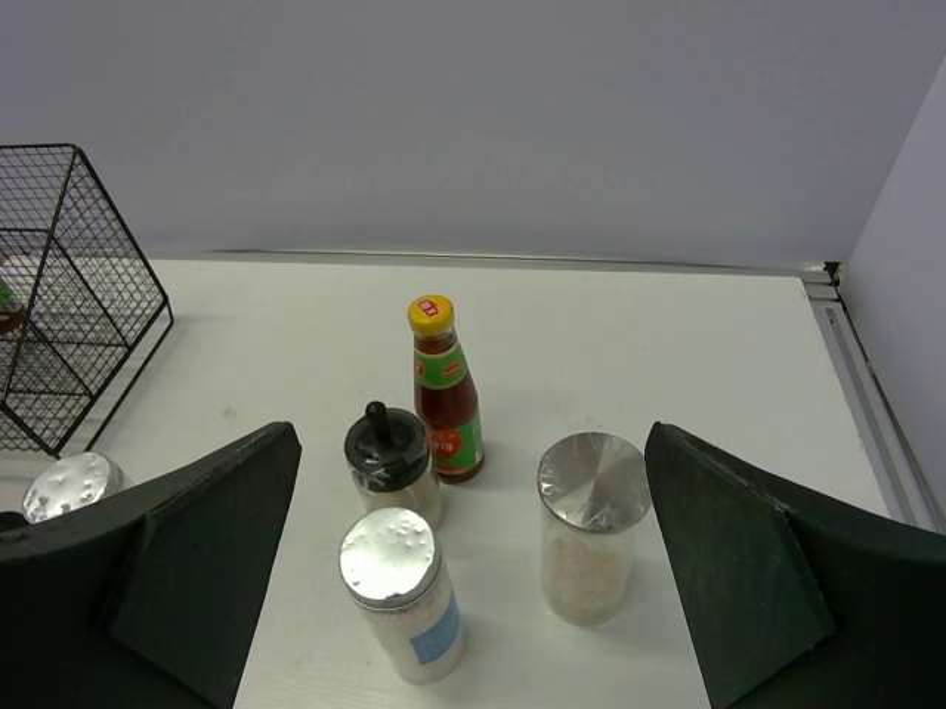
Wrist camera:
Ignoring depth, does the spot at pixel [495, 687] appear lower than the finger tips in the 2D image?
Yes.
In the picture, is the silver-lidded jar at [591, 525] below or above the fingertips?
The silver-lidded jar at [591, 525] appears below the fingertips in the picture.
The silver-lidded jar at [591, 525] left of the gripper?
no
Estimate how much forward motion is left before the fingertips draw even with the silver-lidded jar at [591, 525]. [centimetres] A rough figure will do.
6 centimetres along the approach axis.
